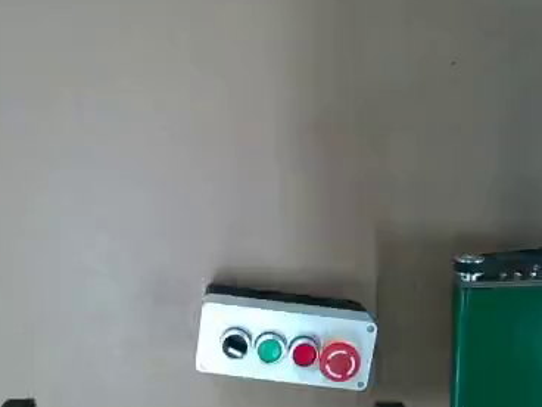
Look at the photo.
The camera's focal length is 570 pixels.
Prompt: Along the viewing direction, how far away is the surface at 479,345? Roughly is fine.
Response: Roughly 57 centimetres

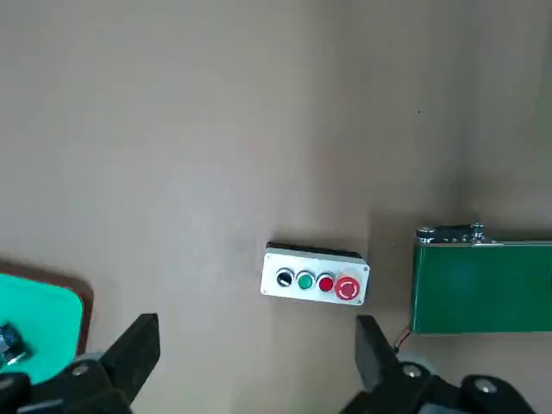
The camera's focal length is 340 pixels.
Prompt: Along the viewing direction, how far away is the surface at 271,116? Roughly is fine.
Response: Roughly 56 centimetres

